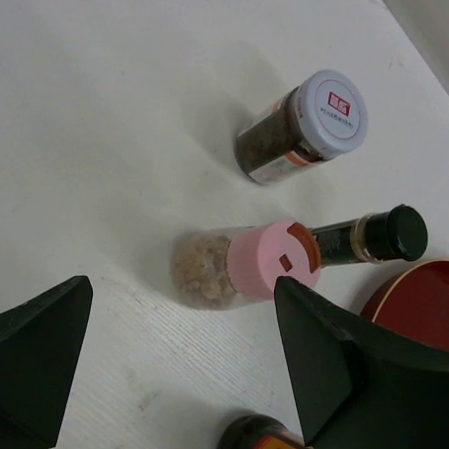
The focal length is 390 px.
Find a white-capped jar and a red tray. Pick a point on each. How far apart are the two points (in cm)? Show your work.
White-capped jar: pixel (317, 123), depth: about 26.2 cm
Red tray: pixel (441, 304), depth: about 43.8 cm
Gap across the image: about 25.1 cm
Depth gap = 43.8 - 26.2 = 17.6 cm
Total distance = sqrt(gap across the image^2 + depth gap^2) = sqrt(25.1^2 + 17.6^2) = 30.7 cm
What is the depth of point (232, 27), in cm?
36.3
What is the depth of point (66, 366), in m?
0.123
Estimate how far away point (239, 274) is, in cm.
22.7
